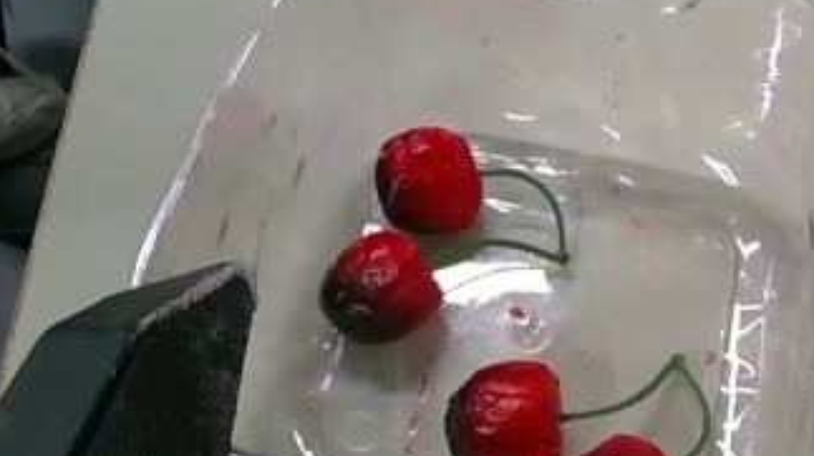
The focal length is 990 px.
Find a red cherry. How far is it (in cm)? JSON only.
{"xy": [379, 290], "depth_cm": 25.8}
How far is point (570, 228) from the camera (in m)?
0.29
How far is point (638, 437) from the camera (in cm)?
23.5
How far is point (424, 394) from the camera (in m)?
0.26
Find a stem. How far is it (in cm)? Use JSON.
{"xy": [676, 366], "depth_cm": 26.5}
